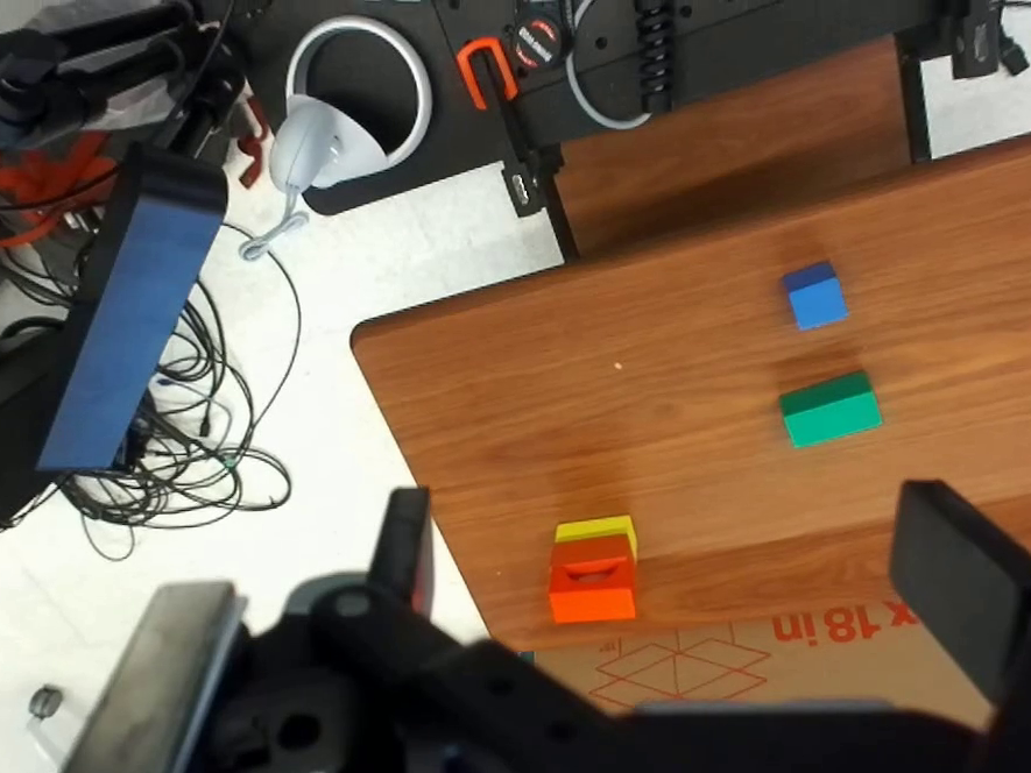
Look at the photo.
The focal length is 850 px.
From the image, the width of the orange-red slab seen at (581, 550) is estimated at 2.6 inches.
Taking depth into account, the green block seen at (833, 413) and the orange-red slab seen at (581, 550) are 8.8 inches apart.
